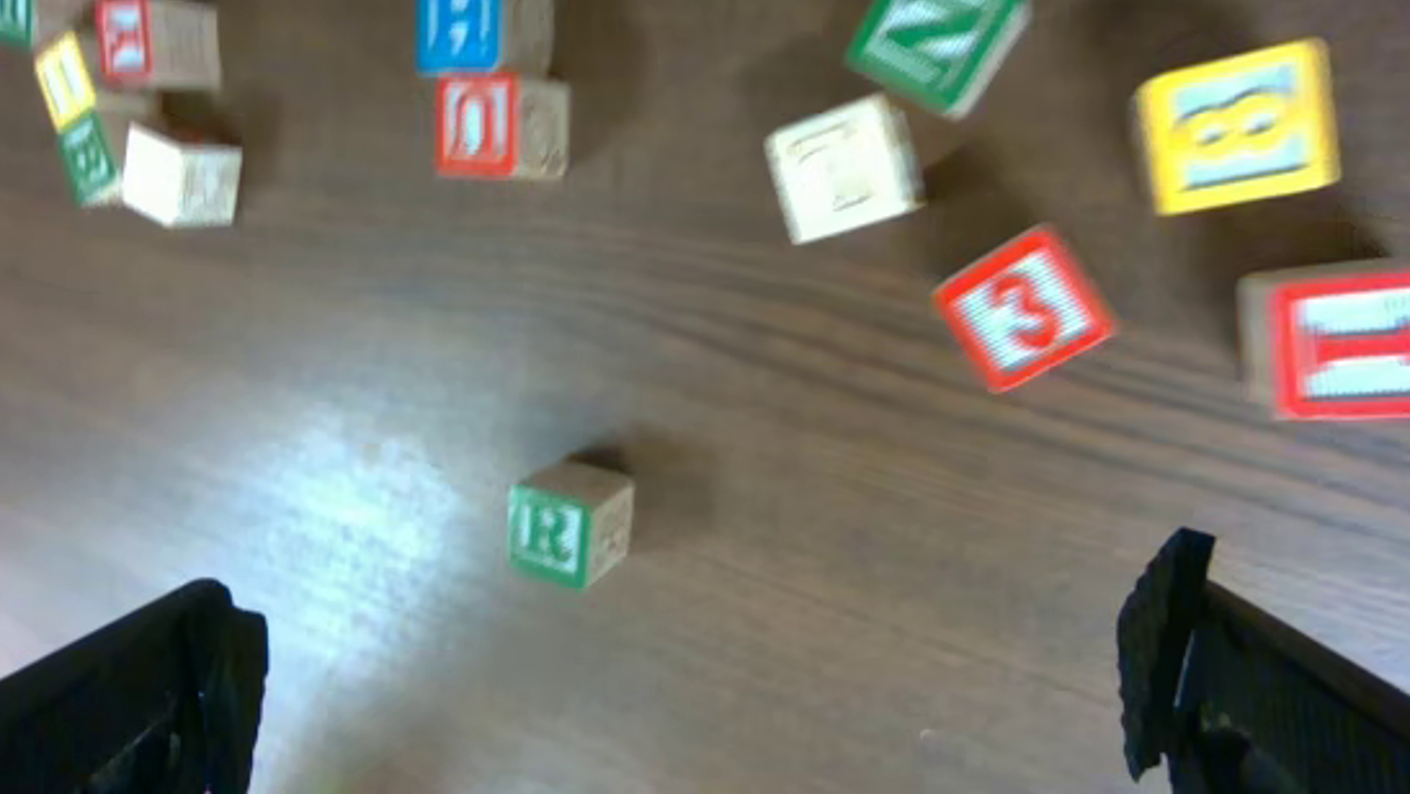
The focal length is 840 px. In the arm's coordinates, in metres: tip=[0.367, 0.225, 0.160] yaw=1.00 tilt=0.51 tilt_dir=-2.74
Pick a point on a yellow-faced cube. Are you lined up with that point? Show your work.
Yellow-faced cube: at (1233, 112)
Spot straight below the gripper: (890, 371)
Gap right in the image ≈ 0.073 m
Gap up in the image ≈ 0.068 m
Image right, in the arm's axes = (cos(yaw), sin(yaw)) = (cos(1.00), sin(1.00)) = (0.540, 0.841)
Image up, in the arm's axes = (-sin(yaw), cos(yaw)) = (-0.841, 0.540)
Move = gap right * image right + gap up * image up = 0.073 * (0.540, 0.841) + 0.068 * (-0.841, 0.540) = (-0.018, 0.098) m
Target = tip + move = (0.367, 0.225) + (-0.018, 0.098) = (0.349, 0.323) m
Distance to move = sqrt((-0.018)^2 + 0.098^2) = 0.100 m
Lined up (within 0.02 m)? 0.100 >= 0.02, so no
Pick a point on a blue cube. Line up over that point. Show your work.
Blue cube: at (483, 9)
Spot straight below the gripper: (890, 371)
Gap right in the image ≈ -0.117 m
Gap up in the image ≈ 0.105 m
Image right, in the arm's axes = (cos(yaw), sin(yaw)) = (cos(1.00), sin(1.00)) = (0.540, 0.841)
Image up, in the arm's axes = (-sin(yaw), cos(yaw)) = (-0.841, 0.540)
Move = gap right * image right + gap up * image up = -0.117 * (0.540, 0.841) + 0.105 * (-0.841, 0.540) = (-0.151, -0.042) m
Target = tip + move = (0.367, 0.225) + (-0.151, -0.042) = (0.216, 0.183) m
Distance to move = sqrt((-0.151)^2 + (-0.042)^2) = 0.157 m
Lined up already (within 0.02 m)? 0.157 >= 0.02, so no
